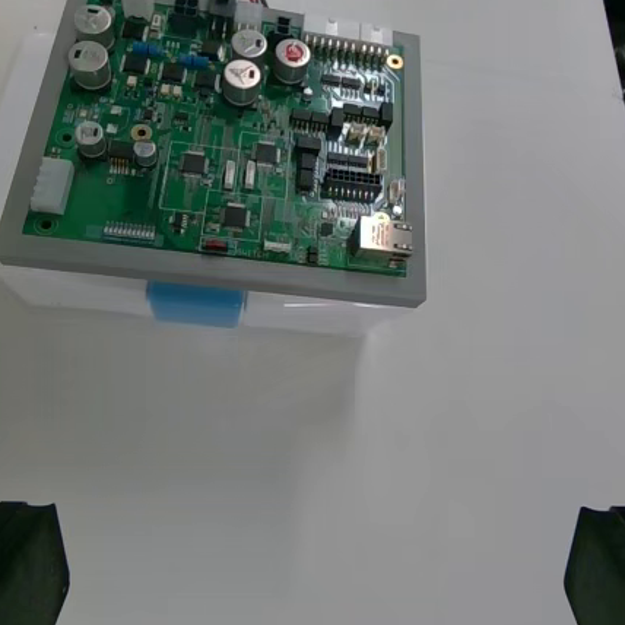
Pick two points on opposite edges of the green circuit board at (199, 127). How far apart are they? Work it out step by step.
Real size ≈ 16.9 cm
Endpoints: (56, 111), (403, 151)
Size in the image = √((403 − 56)² + (151 − 111)²) = 349 px
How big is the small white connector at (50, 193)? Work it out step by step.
Real size ≈ 2.4 cm
Endpoints: (46, 212), (59, 160)
Size in the image = √((59 − 46)² + (212 − 160)²) = 54 px
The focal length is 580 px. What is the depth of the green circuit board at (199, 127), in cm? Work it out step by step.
Distance from the camera = focal length × real size ÷ size in the image = 580 × 16.9 ÷ 349 = 28.1 cm
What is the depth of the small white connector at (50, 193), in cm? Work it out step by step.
Distance from the camera = focal length × real size ÷ size in the image = 580 × 2.4 ÷ 54 = 25.8 cm
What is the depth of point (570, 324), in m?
0.433
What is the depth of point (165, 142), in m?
0.272
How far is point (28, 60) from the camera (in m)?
0.316
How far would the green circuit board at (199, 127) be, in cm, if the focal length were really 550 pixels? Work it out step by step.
Distance from the camera = focal length × real size ÷ size in the image = 550 × 16.9 ÷ 349 = 26.6 cm
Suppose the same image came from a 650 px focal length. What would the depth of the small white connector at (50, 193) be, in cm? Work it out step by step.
Distance from the camera = focal length × real size ÷ size in the image = 650 × 2.4 ÷ 54 = 28.9 cm
